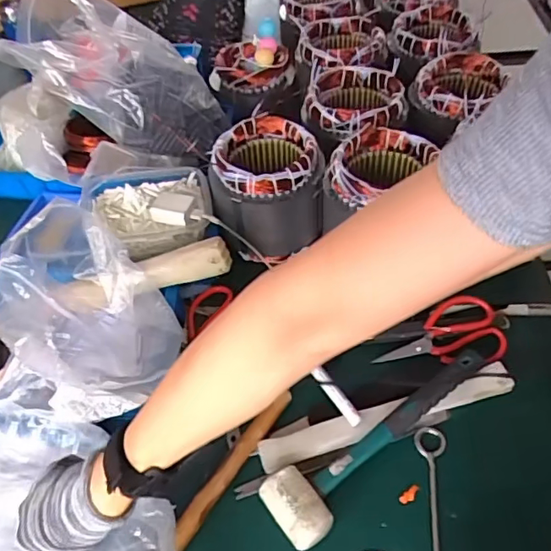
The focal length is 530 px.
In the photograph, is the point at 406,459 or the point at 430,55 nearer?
the point at 406,459

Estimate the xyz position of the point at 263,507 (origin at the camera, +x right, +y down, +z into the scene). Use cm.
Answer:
(-1.3, 24.5, 56.5)

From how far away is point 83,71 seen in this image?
657 mm

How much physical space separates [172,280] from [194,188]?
0.164m

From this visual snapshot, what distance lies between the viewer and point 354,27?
3.055 ft

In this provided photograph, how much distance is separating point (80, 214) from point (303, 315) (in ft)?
1.147

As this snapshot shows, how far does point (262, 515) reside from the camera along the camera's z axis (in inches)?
22.13

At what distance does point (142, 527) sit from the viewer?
0.446 meters

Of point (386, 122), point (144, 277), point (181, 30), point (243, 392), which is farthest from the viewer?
point (181, 30)

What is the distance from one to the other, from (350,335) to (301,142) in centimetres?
43.9

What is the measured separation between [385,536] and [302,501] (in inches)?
3.80

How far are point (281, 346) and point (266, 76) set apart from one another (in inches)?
25.42

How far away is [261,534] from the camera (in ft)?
1.816

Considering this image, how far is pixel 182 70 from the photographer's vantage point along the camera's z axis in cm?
77.8

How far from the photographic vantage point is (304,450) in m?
0.584

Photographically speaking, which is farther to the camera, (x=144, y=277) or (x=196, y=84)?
(x=196, y=84)

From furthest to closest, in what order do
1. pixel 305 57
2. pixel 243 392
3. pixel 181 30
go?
pixel 181 30 > pixel 305 57 > pixel 243 392

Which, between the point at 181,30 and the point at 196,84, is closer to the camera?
the point at 196,84

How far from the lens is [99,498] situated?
0.430m

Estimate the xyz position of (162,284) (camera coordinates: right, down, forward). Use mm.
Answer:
(-135, 10, 627)

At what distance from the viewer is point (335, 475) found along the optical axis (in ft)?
1.808

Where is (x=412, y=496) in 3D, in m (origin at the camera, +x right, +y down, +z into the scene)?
(0.143, 0.230, 0.561)

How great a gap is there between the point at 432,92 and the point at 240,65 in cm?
30.5
